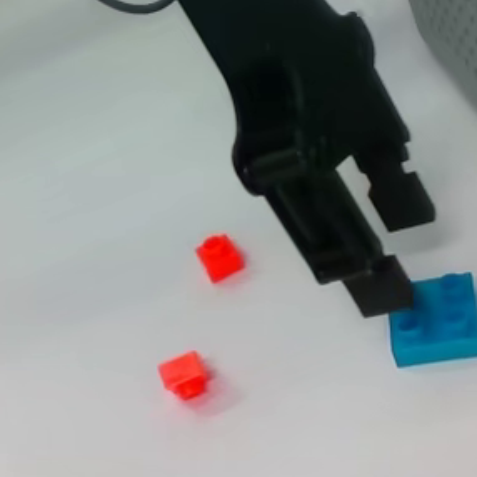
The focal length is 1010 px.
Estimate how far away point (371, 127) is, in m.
0.35
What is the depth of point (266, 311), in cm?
41.9
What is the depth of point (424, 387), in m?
0.36
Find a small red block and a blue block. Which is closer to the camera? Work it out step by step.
Small red block: at (219, 254), depth ≈ 44.1 cm
Blue block: at (437, 329), depth ≈ 36.5 cm
Depths: 36.5 < 44.1
Closer: blue block
